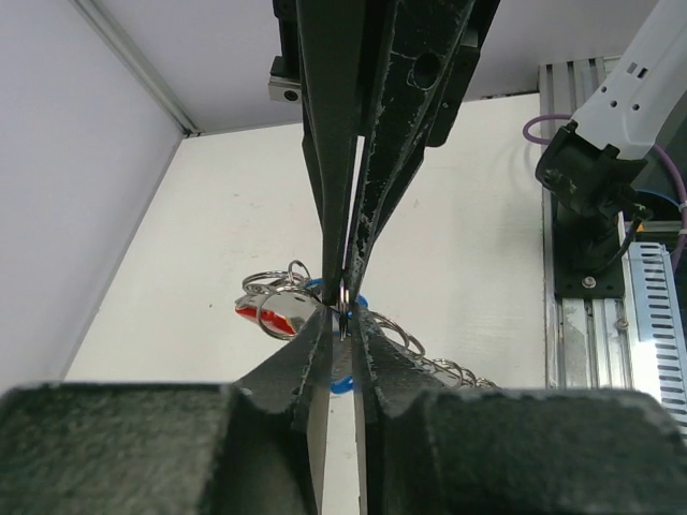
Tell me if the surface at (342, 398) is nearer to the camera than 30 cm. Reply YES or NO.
NO
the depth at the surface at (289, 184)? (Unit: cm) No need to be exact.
Looks like 72 cm.
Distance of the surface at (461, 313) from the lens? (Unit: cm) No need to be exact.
It's 51 cm away.
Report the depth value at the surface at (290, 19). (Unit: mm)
Roughly 141 mm from the viewpoint.
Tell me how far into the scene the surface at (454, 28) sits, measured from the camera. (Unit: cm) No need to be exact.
Estimated at 11 cm.
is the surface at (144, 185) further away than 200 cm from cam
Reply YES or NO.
NO
